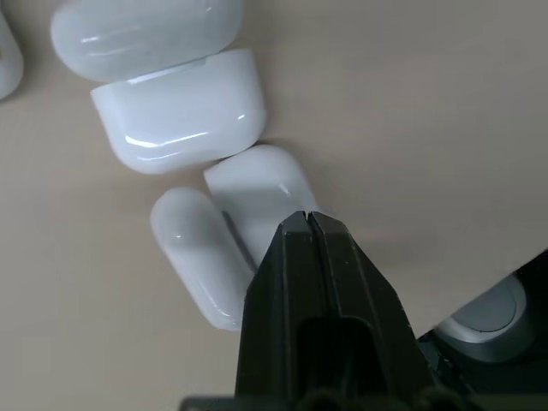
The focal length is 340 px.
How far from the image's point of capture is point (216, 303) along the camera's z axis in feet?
0.33

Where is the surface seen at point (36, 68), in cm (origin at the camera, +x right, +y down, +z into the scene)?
(-7.4, -4.2, 10.3)

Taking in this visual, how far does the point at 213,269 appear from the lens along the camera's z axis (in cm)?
10.2

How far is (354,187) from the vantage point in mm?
129

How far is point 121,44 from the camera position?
83 mm

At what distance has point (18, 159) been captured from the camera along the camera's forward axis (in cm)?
10.9

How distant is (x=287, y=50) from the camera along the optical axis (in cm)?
11.4

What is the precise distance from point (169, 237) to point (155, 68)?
48mm

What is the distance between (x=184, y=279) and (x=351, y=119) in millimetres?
80

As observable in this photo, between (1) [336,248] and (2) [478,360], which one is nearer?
(1) [336,248]

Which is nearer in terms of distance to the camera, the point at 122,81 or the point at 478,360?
the point at 122,81

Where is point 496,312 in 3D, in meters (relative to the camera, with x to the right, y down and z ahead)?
(0.194, 0.095, 0.293)

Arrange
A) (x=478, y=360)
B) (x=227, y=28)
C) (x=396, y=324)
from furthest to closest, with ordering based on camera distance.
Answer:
1. (x=478, y=360)
2. (x=227, y=28)
3. (x=396, y=324)

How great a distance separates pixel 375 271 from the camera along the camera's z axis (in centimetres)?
7.1

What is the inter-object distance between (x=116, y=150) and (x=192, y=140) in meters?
0.02

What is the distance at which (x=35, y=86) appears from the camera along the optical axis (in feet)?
0.34

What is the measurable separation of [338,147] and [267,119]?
0.092ft

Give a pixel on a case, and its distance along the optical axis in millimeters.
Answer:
(261, 198), 108 millimeters
